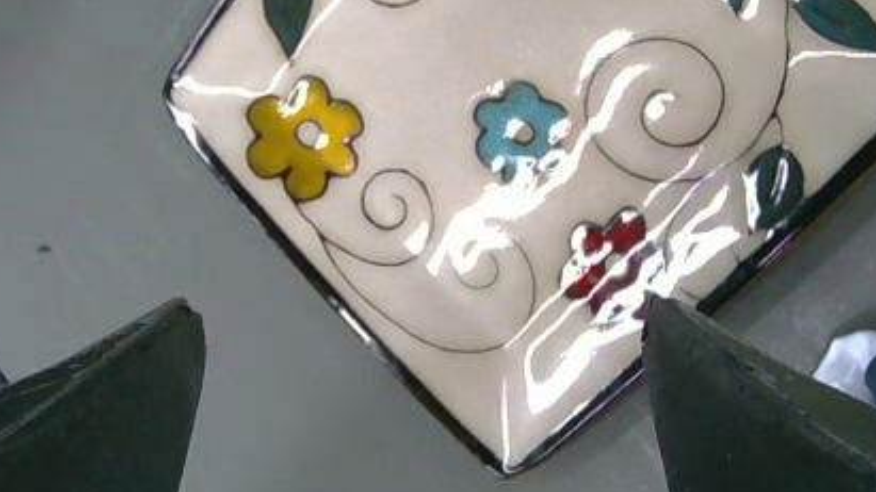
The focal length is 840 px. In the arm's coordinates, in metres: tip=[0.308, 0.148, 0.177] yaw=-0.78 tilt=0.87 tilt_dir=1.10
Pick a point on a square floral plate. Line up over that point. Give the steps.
Square floral plate: at (544, 60)
Where the gripper would land: (572, 243)
Error right in the image ≈ -0.011 m
Error up in the image ≈ 0.064 m
Image right, in the arm's axes = (cos(yaw), sin(yaw)) = (cos(-0.78), sin(-0.78)) = (0.711, -0.703)
Image up, in the arm's axes = (-sin(yaw), cos(yaw)) = (0.703, 0.711)
Move = error right · image right + error up · image up = -0.011 · (0.711, -0.703) + 0.064 · (0.703, 0.711) = (0.037, 0.053) m
Goal = tip + move = (0.308, 0.148) + (0.037, 0.053) = (0.345, 0.201) m
Distance to move = √(0.037² + 0.053²) = 0.065 m
Lined up to begin with (within 0.02 m)? 0.065 ≥ 0.02, so no
